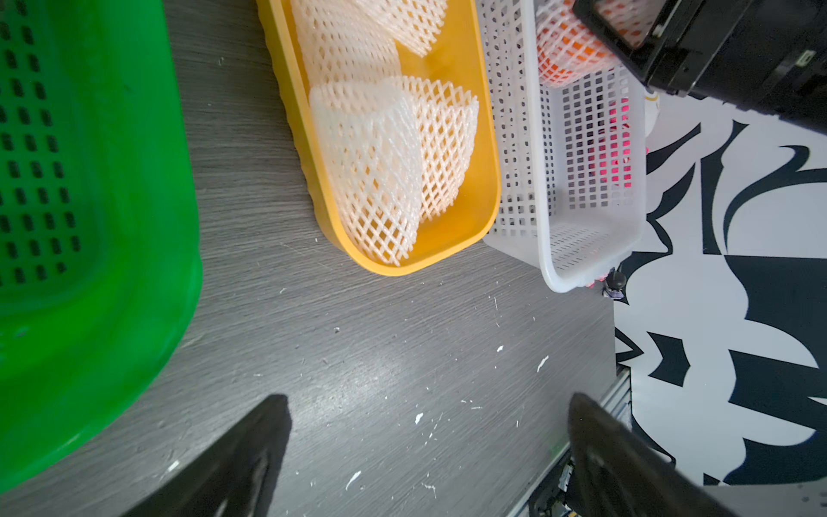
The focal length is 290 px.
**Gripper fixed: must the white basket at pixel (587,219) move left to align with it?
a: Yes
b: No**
a

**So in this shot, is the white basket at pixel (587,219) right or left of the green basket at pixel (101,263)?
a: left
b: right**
b

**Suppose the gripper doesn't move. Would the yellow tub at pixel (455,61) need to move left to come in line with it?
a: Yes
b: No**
a

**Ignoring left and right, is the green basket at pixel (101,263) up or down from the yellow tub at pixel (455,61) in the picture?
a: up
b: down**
b

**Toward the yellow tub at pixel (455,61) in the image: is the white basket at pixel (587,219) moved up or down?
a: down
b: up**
b

